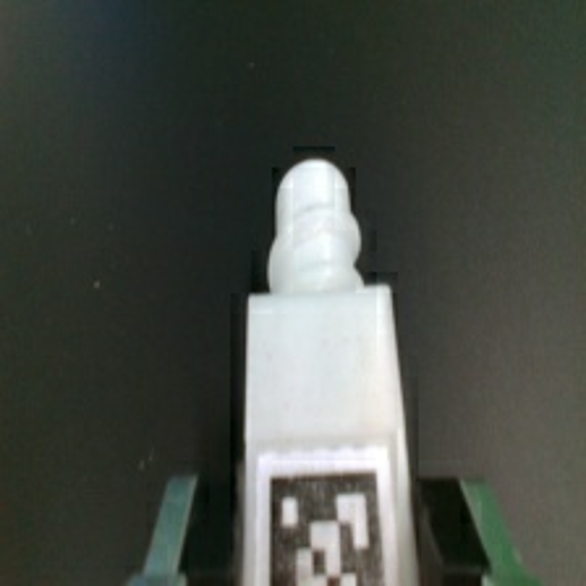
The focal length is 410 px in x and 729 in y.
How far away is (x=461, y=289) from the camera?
121 millimetres

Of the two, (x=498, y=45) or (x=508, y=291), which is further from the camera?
(x=498, y=45)

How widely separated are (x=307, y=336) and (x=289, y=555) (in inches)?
0.82

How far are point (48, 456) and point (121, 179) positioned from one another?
5.3 centimetres

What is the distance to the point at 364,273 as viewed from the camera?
0.404 ft

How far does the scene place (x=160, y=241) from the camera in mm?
129

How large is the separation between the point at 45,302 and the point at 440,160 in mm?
125

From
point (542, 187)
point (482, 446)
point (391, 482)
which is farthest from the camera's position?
point (542, 187)

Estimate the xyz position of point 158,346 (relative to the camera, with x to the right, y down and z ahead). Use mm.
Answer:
(-40, 9, 118)

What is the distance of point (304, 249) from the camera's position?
0.084 m

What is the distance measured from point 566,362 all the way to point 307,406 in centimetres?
8.5

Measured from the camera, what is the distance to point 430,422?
0.358 feet

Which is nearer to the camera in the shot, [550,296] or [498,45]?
[550,296]

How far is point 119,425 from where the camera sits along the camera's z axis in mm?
111

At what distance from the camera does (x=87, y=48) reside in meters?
0.156

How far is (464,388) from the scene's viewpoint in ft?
0.367

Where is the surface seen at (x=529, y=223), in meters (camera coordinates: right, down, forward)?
(0.071, -0.011, 0.127)

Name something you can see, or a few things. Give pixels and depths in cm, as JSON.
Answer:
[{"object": "leg", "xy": [323, 367], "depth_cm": 7.0}]
